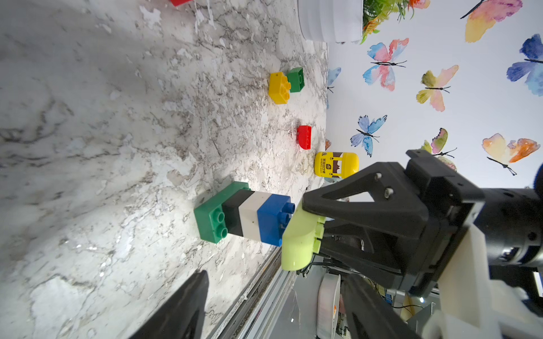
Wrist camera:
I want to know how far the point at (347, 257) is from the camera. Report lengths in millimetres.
140 mm
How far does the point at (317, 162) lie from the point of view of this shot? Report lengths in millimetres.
568 mm
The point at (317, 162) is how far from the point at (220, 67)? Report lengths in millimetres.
427 mm
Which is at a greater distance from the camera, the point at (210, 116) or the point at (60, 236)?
the point at (210, 116)
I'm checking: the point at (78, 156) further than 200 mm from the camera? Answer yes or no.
no
